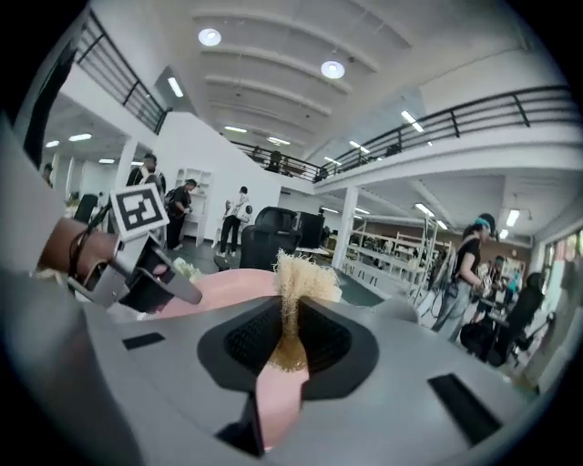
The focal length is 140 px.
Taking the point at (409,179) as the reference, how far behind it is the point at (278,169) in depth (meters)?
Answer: 3.21 m
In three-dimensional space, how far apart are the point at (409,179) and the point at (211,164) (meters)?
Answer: 4.58 m
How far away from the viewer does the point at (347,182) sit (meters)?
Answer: 3.77 m
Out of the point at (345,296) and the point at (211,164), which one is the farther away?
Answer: The point at (211,164)
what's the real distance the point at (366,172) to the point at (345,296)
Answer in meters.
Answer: 2.89 m
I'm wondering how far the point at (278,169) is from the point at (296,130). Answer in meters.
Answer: 2.76 m
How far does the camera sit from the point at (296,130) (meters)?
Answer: 6.07 m
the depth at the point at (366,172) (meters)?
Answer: 3.02 m
